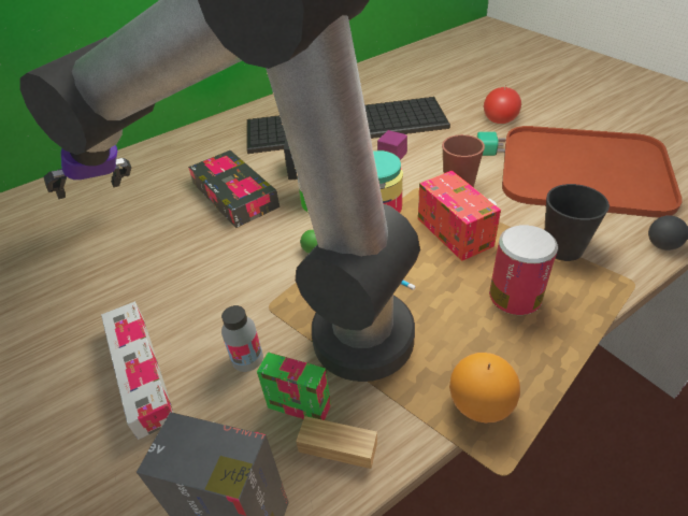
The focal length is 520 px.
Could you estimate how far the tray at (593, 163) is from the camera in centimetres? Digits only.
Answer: 98.6
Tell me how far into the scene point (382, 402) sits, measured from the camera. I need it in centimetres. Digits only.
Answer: 65.0
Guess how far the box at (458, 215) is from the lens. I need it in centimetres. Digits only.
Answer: 78.2
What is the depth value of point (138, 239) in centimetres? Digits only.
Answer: 91.3
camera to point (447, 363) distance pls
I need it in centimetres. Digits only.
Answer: 68.3
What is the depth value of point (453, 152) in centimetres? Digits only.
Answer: 91.7
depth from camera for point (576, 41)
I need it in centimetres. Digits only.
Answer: 138.1
